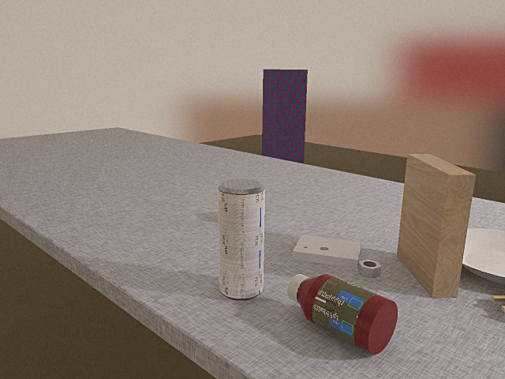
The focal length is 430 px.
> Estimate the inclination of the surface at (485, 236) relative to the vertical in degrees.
57°.
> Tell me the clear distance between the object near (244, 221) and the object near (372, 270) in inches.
5.3 in.
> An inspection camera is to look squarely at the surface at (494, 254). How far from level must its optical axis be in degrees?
89°.
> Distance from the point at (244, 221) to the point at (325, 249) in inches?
7.7 in.
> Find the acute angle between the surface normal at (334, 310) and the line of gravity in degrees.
67°.
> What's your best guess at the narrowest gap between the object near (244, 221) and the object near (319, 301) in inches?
1.7 in.
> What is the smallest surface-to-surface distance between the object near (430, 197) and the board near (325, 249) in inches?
2.0 in.
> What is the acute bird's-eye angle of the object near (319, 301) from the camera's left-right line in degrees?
46°.
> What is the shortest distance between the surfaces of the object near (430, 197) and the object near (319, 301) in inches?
4.2 in.
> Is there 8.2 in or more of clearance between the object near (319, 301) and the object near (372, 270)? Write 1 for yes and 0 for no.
0
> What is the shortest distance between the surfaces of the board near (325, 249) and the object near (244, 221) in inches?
3.5 in.
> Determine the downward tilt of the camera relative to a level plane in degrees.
16°.
